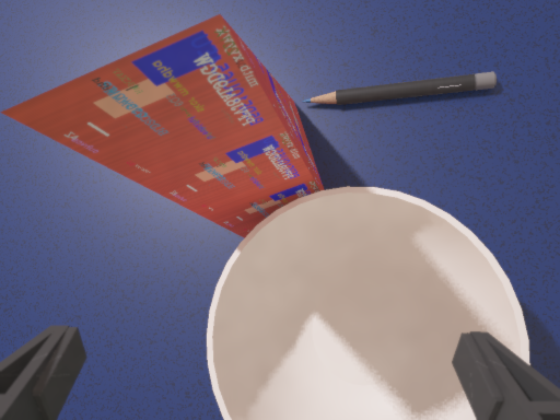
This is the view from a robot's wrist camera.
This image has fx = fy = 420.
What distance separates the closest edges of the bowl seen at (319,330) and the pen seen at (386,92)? About 81mm
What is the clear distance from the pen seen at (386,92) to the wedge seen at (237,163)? About 5mm
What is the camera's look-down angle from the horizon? About 70 degrees
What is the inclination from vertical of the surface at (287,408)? About 39 degrees
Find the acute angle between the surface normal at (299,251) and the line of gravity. About 52 degrees
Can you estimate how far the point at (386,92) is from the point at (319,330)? About 149mm
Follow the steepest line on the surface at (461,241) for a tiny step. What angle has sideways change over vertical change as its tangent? About 10 degrees
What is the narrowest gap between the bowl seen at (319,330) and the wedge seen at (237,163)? About 4mm
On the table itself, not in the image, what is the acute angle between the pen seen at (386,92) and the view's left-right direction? About 1 degree
